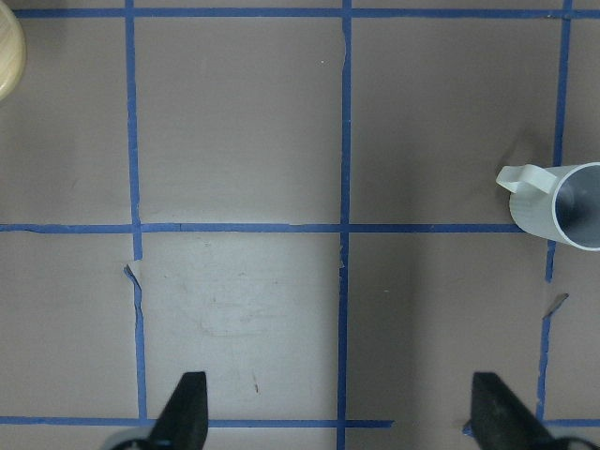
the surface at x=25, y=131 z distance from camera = 497 millimeters.
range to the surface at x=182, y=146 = 498 millimeters.
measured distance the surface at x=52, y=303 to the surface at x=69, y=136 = 200 millimeters.
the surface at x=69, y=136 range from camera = 498 millimeters.
